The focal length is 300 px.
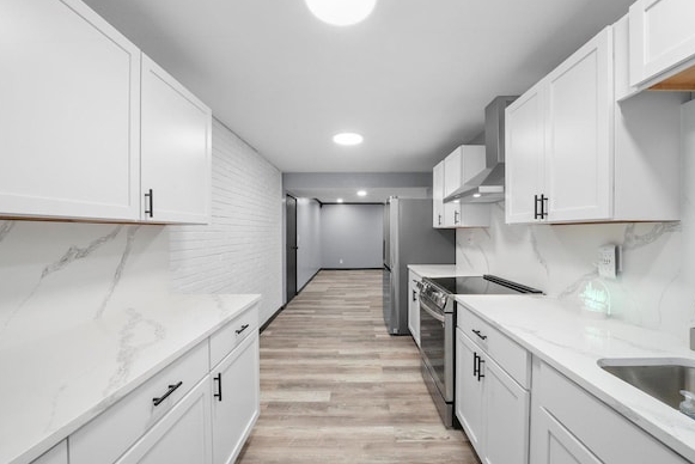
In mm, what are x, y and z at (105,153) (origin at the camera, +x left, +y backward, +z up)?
(940, -1210, 306)

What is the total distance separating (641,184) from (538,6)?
91 centimetres

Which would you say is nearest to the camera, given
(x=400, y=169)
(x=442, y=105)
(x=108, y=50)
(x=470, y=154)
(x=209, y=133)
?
(x=108, y=50)

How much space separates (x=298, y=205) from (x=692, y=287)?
6.36 meters

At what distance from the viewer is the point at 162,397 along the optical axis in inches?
41.2

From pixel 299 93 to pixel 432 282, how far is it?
1.89 metres

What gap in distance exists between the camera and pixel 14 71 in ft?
2.92

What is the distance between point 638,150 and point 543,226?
108 cm

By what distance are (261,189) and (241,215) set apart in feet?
2.67

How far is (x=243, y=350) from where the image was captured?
1.81 meters

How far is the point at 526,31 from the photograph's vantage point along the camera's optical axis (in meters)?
1.54

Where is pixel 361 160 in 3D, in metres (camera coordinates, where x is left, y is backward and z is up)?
(-0.22, -4.47, 1.05)

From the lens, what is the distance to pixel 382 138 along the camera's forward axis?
337cm

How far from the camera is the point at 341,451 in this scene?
6.27ft

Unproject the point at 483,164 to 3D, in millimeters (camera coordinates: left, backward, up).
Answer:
(-1356, -2981, 672)

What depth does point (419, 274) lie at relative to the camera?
3.32m

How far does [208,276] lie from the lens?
2.79m

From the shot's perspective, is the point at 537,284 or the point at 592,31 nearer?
the point at 592,31

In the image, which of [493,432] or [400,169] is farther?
[400,169]

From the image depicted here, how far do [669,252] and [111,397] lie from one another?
2.07m

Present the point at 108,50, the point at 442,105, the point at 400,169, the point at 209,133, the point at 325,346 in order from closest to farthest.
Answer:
the point at 108,50, the point at 209,133, the point at 442,105, the point at 325,346, the point at 400,169

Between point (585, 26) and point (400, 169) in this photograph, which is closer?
point (585, 26)

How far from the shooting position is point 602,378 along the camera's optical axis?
90cm
